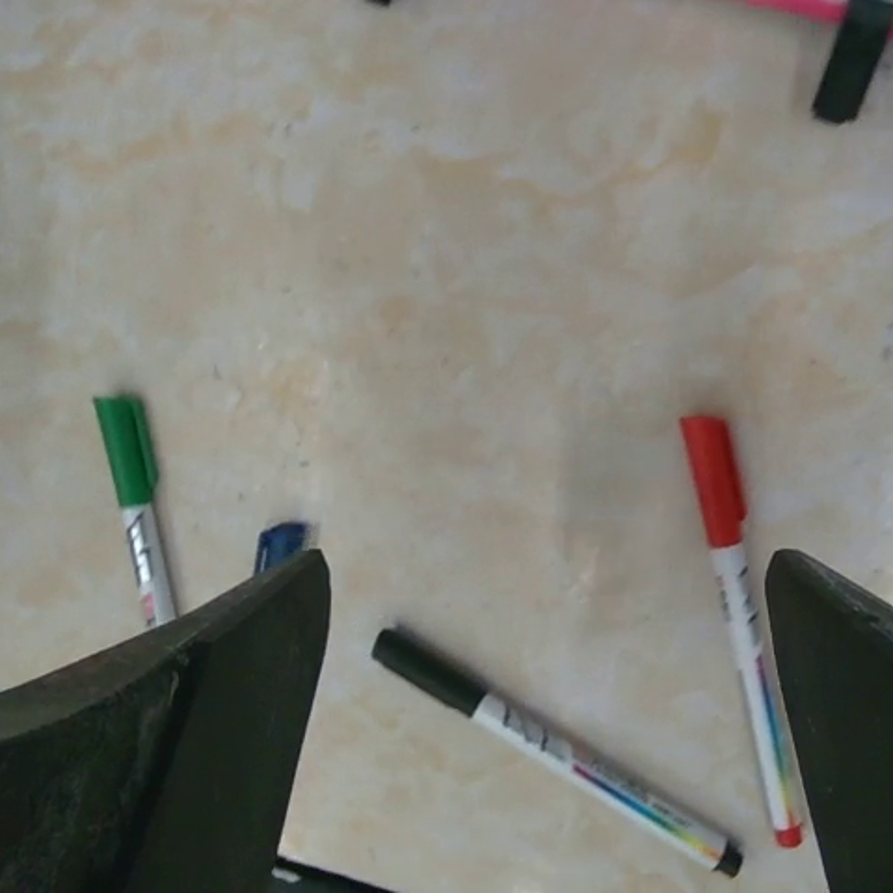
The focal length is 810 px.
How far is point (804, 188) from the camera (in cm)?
24.5
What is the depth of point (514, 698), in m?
0.28
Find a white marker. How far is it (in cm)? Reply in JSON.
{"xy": [402, 655], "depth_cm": 27.8}
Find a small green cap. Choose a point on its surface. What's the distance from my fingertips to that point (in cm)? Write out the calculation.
Where the fingertips would meet: at (548, 563), depth ≈ 14.9 cm
Small green cap: at (123, 419), depth ≈ 29.4 cm
Ahead = object depth − fingertip depth = 29.4 − 14.9 = 14.5 cm
Right of the fingertips ≈ -16.0 cm
Down from the fingertips ≈ -3.2 cm
Total distance = √(ahead² + right² + down²) = √(14.5² + (-16.0)² + (-3.2)²) = 21.8 cm
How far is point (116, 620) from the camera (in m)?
0.31
